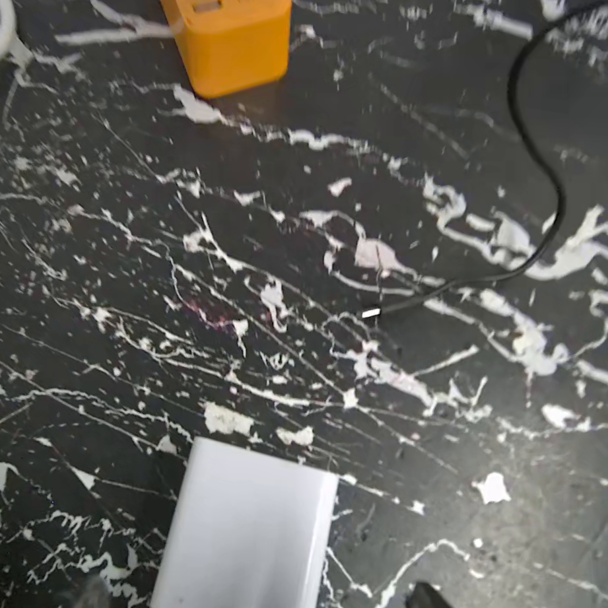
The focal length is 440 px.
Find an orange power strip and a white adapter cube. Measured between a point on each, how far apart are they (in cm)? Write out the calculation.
Orange power strip: pixel (228, 10), depth: about 19.1 cm
White adapter cube: pixel (245, 550), depth: about 13.6 cm
Difference in the image plane: about 19.5 cm
Depth difference = 19.1 - 13.6 = 5.5 cm
Straight-line distance = sqrt(difference in the image plane^2 + depth difference^2) = sqrt(19.5^2 + 5.5^2) = 20.3 cm
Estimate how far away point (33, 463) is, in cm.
17.0
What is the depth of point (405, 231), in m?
0.198
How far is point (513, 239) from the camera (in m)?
0.197
